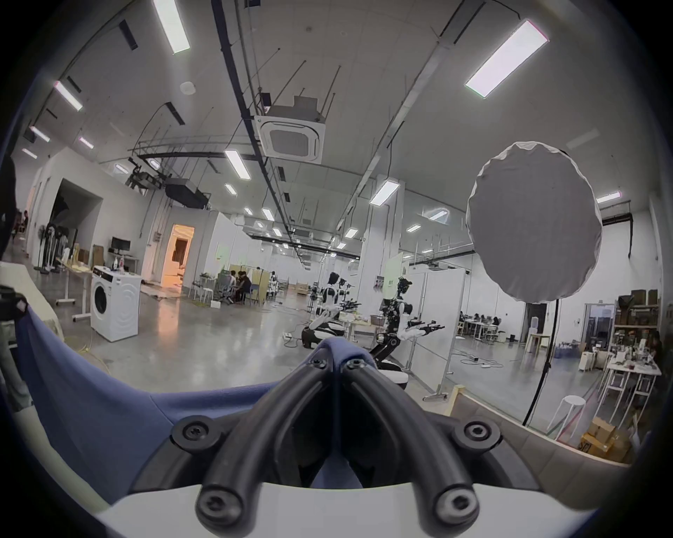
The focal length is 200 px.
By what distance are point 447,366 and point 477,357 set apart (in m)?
3.302

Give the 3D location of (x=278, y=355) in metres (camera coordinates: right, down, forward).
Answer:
(-0.975, 1.446, 3.060)

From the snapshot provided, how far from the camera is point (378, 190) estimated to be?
4.098 metres

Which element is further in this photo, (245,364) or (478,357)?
(478,357)

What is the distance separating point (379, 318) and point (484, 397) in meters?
2.382

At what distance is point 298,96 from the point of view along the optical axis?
3.504 metres

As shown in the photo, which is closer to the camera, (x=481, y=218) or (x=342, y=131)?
(x=481, y=218)

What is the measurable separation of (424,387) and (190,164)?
31.304ft

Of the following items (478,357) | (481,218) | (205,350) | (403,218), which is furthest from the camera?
(403,218)

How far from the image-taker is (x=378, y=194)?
4.260m

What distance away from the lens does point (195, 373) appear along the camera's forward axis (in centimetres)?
171.1

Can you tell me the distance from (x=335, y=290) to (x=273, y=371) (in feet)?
7.397

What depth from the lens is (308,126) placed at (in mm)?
2308

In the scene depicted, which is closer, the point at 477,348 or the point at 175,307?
the point at 175,307

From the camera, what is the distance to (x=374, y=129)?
4227 mm

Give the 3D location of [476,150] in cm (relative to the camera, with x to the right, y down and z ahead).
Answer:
(366.2, -310.4, 373.7)

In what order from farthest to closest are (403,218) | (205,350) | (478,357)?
(403,218)
(478,357)
(205,350)

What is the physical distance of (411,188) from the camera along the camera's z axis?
6617mm

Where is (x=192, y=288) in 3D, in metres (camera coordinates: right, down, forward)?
(-4.868, 0.641, 5.603)

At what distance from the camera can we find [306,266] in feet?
26.246

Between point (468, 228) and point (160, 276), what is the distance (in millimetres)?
8523

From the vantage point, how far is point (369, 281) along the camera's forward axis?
6.118 metres

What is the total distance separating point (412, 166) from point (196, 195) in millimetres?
7125
